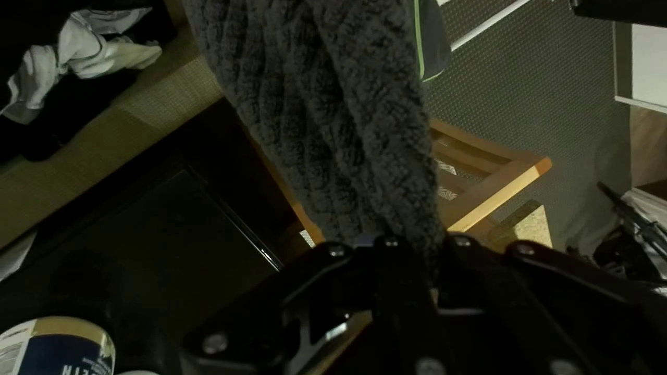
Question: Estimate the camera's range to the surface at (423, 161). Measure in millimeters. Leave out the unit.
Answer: 131

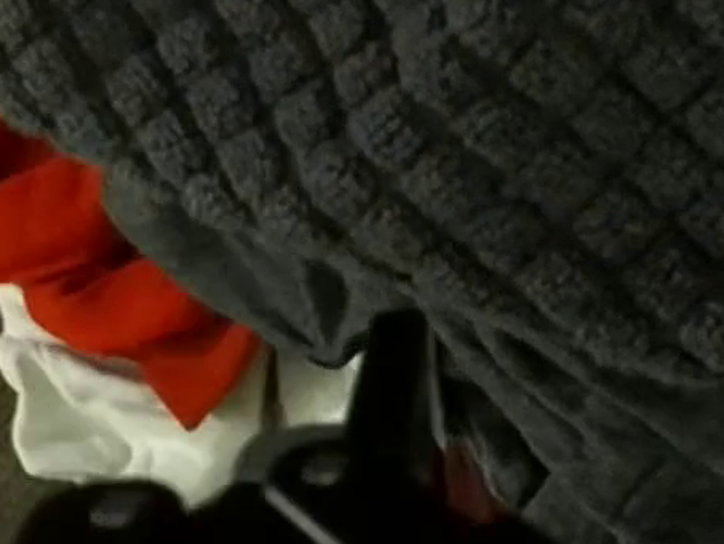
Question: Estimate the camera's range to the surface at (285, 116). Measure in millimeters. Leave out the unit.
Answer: 208

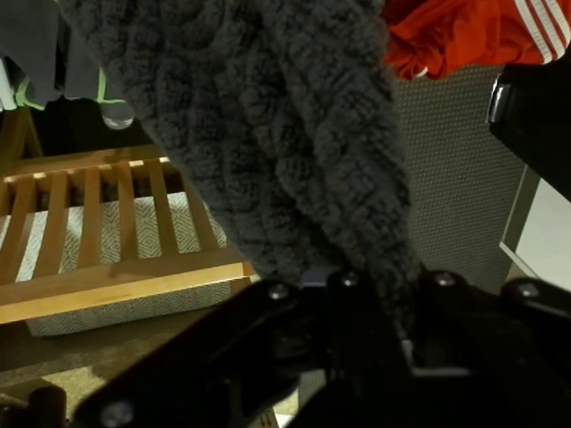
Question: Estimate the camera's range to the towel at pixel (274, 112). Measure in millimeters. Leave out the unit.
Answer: 146

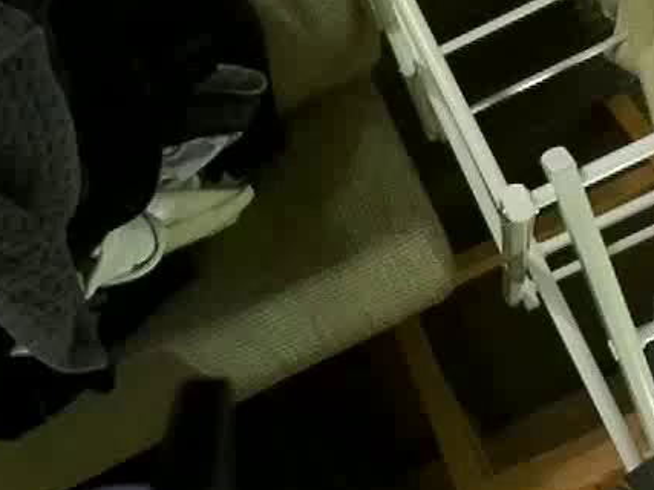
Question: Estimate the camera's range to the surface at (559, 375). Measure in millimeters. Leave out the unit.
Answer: 1953

